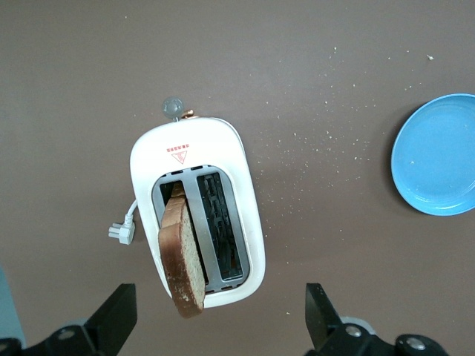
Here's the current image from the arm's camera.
1. Is the toaster at (237, 186) still farther away than 7.2 cm along the line the tool tip is pointing? Yes or no?
yes
2. Is my end effector aligned on the toaster at (237, 186) inside 2 cm? Yes or no?
no
